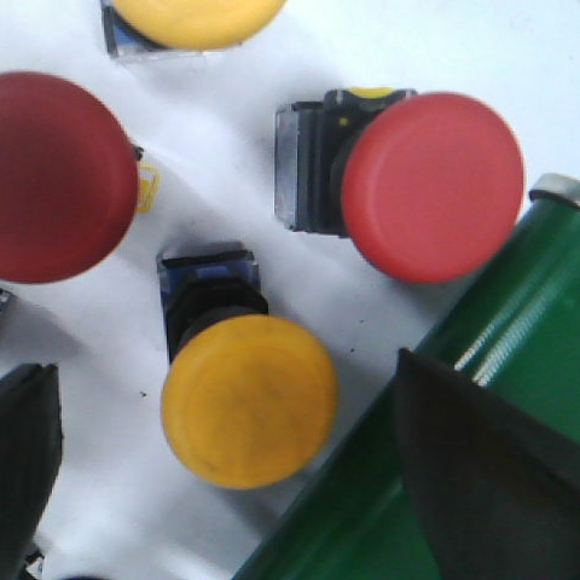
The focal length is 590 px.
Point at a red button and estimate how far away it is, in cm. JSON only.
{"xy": [28, 168], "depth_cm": 10.5}
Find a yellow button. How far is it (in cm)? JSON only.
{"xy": [248, 399], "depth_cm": 12.2}
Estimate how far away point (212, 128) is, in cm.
18.2
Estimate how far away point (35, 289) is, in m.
0.18
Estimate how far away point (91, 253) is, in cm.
11.2
